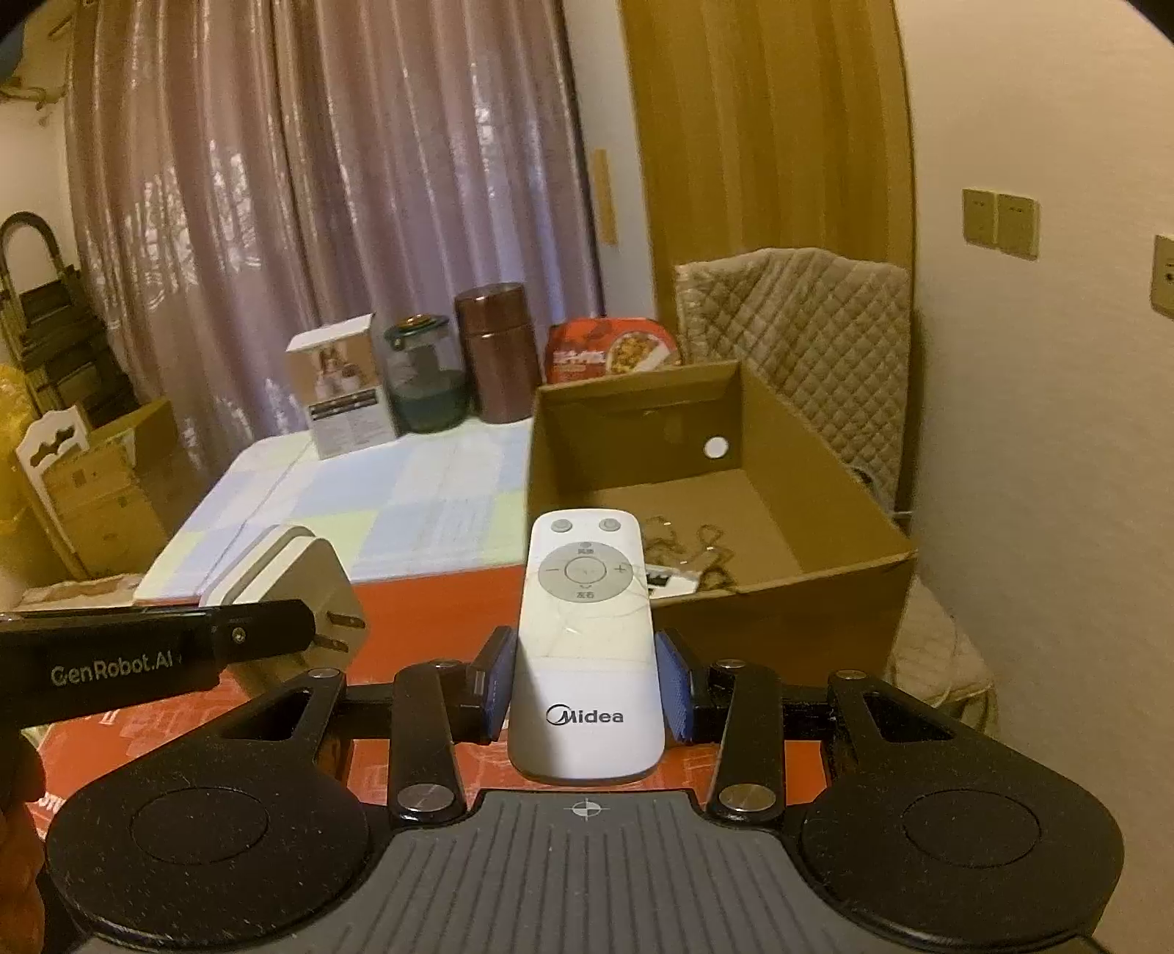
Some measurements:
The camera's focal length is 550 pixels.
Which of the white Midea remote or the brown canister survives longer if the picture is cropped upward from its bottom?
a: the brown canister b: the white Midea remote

a

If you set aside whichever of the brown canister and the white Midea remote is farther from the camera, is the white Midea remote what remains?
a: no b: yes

b

